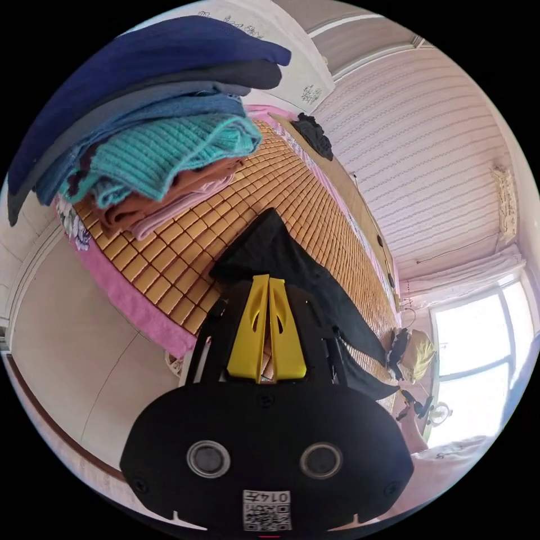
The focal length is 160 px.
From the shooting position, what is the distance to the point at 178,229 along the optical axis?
23.0 centimetres

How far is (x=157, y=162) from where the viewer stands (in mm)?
97

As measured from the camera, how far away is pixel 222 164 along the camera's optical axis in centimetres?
19.7

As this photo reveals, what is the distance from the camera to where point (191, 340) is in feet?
0.690

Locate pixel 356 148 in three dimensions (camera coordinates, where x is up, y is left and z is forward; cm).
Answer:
(132.3, -88.8, 119.1)

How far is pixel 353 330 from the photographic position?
0.524m

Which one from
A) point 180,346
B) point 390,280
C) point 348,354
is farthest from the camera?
point 390,280

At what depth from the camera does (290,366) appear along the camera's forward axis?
6.3 centimetres

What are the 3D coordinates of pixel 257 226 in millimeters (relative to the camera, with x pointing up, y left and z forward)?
(103, 30, 331)

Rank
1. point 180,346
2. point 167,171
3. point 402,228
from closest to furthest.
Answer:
point 167,171
point 180,346
point 402,228

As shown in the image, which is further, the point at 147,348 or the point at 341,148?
the point at 341,148

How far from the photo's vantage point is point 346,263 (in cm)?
61.6

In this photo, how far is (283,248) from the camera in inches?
14.59

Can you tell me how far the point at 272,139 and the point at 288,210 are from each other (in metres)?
0.415

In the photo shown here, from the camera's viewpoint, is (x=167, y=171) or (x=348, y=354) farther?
(x=348, y=354)

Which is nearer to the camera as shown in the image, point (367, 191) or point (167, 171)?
point (167, 171)

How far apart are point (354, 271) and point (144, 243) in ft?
2.414

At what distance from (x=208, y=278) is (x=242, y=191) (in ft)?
0.755

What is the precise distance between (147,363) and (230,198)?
0.703 metres

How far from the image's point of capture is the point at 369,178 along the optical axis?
53.53 inches

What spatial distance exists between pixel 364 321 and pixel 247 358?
0.713 m

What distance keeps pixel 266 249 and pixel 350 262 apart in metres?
0.480

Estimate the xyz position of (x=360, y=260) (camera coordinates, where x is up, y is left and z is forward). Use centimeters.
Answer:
(7.8, -48.3, 77.6)
